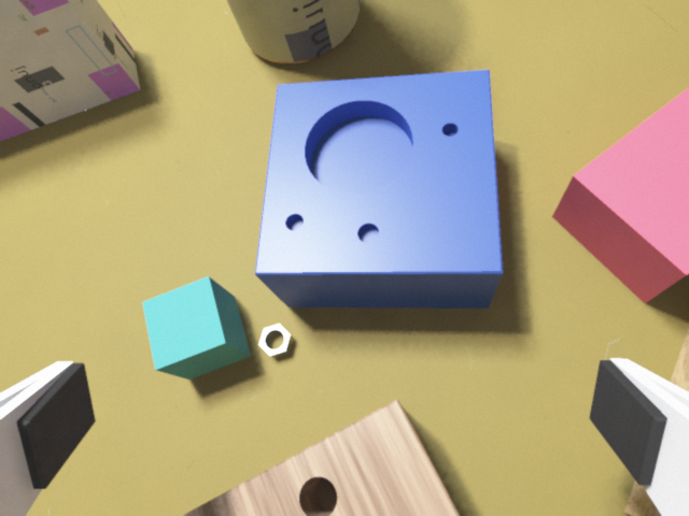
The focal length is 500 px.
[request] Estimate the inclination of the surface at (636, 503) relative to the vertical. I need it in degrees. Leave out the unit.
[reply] 0
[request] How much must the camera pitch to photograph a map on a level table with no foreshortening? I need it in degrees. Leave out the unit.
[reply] 23
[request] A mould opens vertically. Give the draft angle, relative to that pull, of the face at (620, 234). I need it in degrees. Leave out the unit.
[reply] 0
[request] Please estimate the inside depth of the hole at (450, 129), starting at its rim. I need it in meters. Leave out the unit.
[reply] 0.004
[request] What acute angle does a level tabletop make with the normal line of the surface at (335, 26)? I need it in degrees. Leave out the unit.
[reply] 0
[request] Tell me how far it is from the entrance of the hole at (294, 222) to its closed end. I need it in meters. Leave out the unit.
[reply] 0.004
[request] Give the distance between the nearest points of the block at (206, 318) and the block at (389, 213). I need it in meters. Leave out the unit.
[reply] 0.017
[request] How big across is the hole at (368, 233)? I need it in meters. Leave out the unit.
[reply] 0.006
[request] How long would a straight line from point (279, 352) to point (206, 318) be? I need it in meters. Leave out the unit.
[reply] 0.027
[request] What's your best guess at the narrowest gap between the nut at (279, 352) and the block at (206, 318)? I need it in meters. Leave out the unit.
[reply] 0.005
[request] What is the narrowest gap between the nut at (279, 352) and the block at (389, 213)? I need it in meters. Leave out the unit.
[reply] 0.007
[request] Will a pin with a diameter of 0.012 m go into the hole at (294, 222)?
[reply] No.
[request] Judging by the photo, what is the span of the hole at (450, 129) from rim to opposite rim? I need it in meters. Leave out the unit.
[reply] 0.005
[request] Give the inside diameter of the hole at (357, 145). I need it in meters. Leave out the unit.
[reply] 0.034
